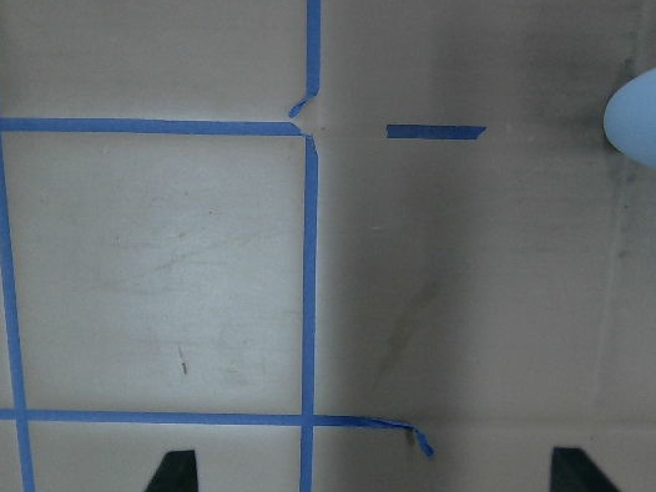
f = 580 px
How far back from the lens is the spot at pixel column 469, row 262? 454 millimetres
Give me the depth of the spot at pixel column 551, row 430. 483 millimetres
Is the spot at pixel column 328, row 101 nearer than 600 millimetres to the camera or not? Reply YES or NO. YES
What's the distance to the spot at pixel column 485, row 247 from the camera position? 451 millimetres
Along the viewing direction, how far away is the spot at pixel column 66, row 419? 488 millimetres
